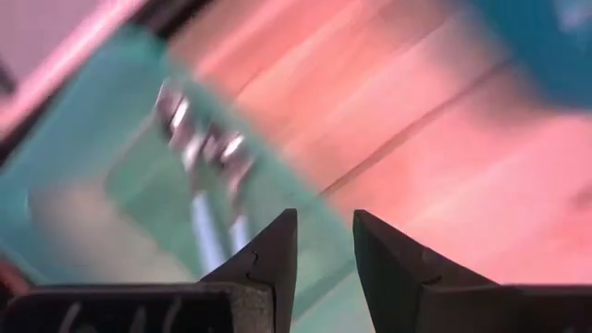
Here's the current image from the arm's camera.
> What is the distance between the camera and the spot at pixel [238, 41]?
0.184 m
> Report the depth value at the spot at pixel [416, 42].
0.176 m
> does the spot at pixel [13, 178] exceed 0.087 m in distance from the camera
yes
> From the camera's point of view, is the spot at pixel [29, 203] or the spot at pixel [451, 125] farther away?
the spot at pixel [29, 203]
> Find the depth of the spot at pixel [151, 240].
0.211 m
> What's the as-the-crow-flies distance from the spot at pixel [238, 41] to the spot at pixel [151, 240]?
0.148 m
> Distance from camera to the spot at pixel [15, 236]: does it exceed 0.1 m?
yes
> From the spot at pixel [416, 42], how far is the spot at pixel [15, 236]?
0.310 m
